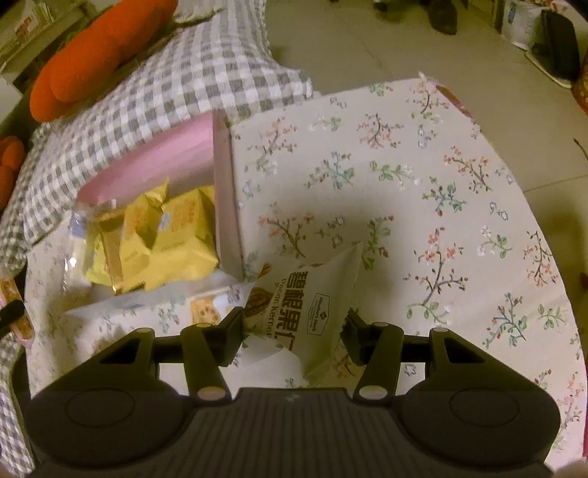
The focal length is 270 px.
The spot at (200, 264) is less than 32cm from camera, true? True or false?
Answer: True.
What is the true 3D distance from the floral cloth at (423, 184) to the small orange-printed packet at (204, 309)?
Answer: Approximately 23.3cm.
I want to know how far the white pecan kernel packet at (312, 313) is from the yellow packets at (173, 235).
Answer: Approximately 14.6cm.
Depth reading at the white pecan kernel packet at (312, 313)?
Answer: Approximately 11.4cm.
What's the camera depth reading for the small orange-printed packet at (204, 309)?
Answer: Approximately 23.0cm.
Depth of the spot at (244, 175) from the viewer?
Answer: Approximately 28.5cm.
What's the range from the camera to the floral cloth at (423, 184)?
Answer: Approximately 23.4cm.
